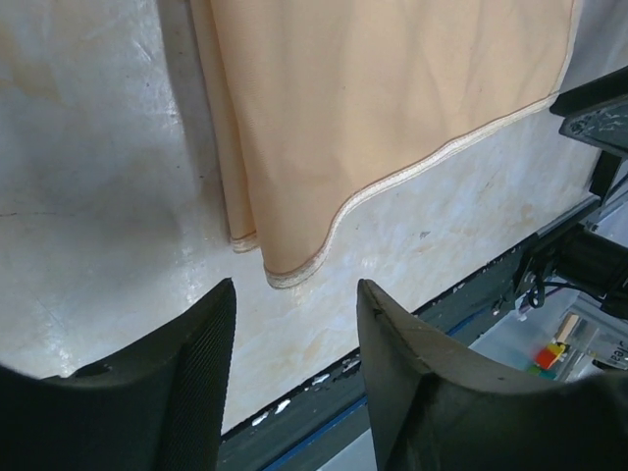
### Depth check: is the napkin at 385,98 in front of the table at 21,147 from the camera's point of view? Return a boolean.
False

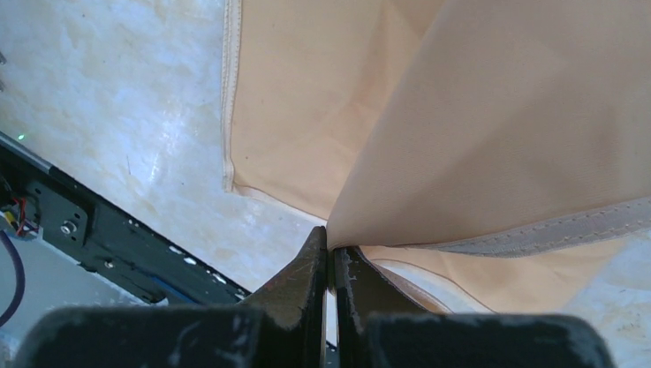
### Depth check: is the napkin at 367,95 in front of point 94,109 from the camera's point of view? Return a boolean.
True

